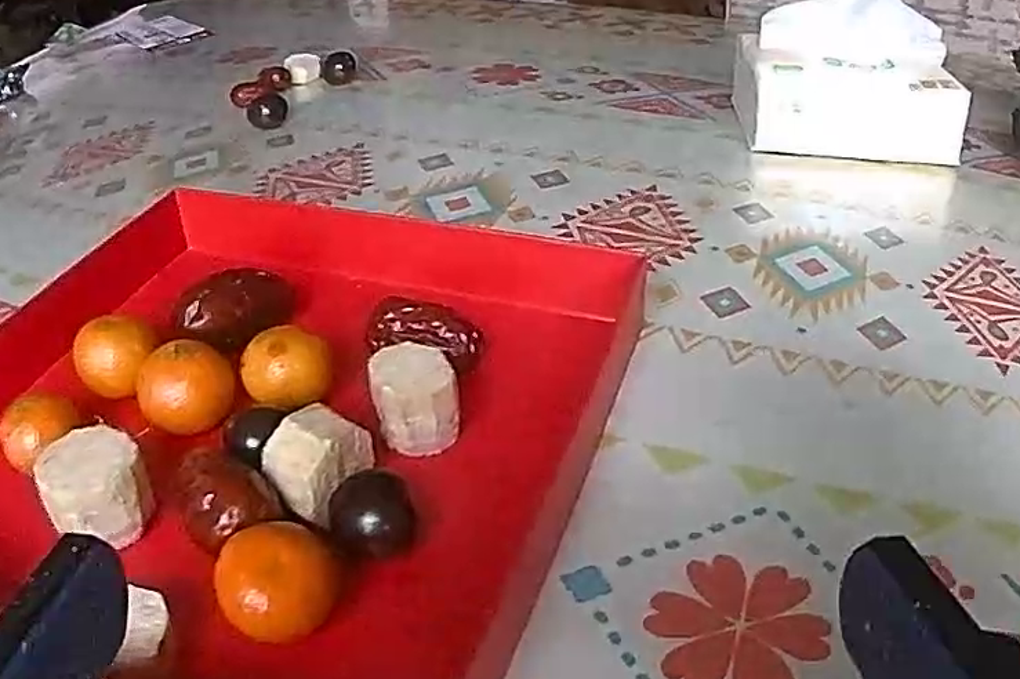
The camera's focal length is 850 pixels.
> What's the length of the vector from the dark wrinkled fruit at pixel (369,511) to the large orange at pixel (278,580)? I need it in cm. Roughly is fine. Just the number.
4
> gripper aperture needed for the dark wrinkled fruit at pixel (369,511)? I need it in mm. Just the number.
26
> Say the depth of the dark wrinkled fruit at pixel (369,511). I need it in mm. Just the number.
242
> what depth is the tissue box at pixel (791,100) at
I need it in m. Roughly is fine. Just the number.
0.47
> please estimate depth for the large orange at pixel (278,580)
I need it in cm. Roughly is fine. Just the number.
21
